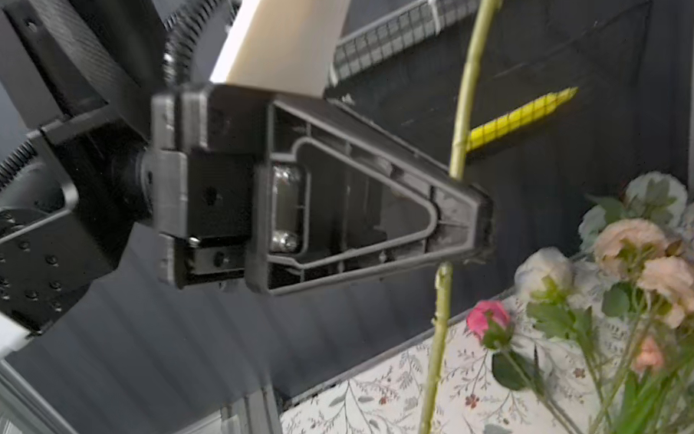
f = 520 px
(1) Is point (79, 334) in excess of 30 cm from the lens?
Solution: Yes
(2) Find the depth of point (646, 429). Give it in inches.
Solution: 20.3 in
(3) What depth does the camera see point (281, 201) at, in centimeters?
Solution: 17.6 cm
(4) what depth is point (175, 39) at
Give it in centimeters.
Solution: 20.7 cm
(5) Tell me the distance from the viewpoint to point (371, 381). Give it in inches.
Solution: 27.5 in
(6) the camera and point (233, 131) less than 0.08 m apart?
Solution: No
